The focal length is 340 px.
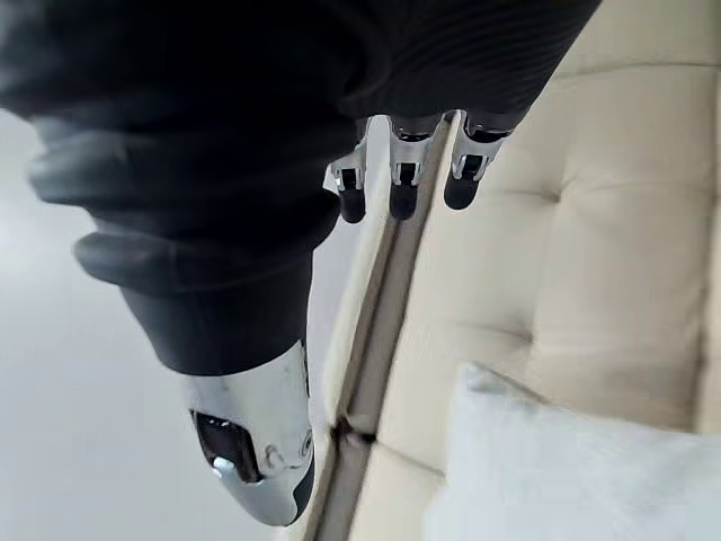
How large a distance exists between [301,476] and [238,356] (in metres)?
0.037

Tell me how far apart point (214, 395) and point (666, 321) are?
1.654 ft

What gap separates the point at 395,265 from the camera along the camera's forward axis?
0.586 m

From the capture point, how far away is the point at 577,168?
493mm

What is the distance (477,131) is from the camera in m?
0.120

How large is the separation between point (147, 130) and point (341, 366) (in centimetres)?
55.4

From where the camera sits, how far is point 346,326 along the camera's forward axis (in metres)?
0.592

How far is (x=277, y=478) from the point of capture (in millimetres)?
75

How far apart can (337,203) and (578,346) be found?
46.0cm

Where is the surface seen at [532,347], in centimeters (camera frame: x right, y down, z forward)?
(23.4, 8.3, 44.0)

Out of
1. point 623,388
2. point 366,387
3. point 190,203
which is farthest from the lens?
point 366,387

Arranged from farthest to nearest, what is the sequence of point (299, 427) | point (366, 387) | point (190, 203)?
1. point (366, 387)
2. point (299, 427)
3. point (190, 203)

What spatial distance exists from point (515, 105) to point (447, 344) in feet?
1.457

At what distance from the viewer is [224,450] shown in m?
0.070

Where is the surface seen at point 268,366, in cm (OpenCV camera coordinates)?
(-1.6, 1.6, 6.5)

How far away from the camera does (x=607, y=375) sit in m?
0.394

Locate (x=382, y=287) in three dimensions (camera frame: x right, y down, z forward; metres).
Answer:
(0.054, 0.008, 0.586)

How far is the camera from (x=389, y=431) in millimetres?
496

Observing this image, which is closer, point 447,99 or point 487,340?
point 447,99

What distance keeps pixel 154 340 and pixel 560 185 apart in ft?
1.875

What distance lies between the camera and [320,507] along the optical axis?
52.8 centimetres

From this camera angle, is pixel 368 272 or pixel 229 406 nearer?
pixel 229 406
